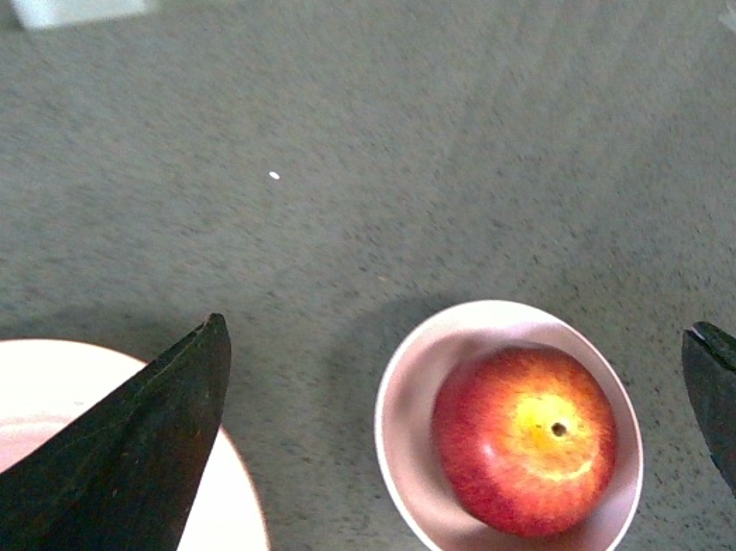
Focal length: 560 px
Question: How long is a straight line from the fingertips to the apple, in m? A rough figure will do.
Answer: 0.14

Question: For the next grasp on the plate at column 16, row 389, shift left or shift right?
Answer: left

Question: Is the bowl at column 464, row 331 at a distance of less than 0.1 m from the tips of the gripper fingers? Yes or no?
Answer: no

Question: For the hand to aim right at the plate at column 16, row 389, up or down according to its camera?
Answer: down

Question: how far do the fingers have to go forward to get to the plate at column 16, row 389
(Unit: m) A rough figure will do.
Answer: 0.10

